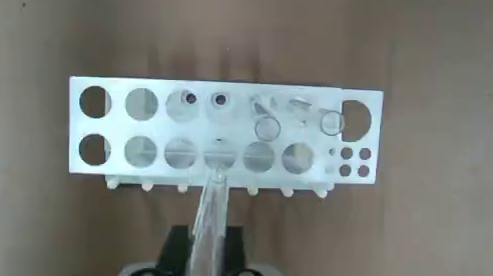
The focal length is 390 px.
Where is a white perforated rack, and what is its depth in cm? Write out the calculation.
Pixel: (108, 127)
Opposite edges: (69, 130), (378, 144)
Apparent span = √((378 - 69)² + (144 - 130)²) = 309 px
Real span ≈ 22.2 cm
Distance from the camera = focal length × real span / apparent span = 390 × 22.2 / 309 = 28.0 cm
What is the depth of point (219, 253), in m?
0.135
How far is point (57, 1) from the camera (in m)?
0.356
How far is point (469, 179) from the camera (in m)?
0.387
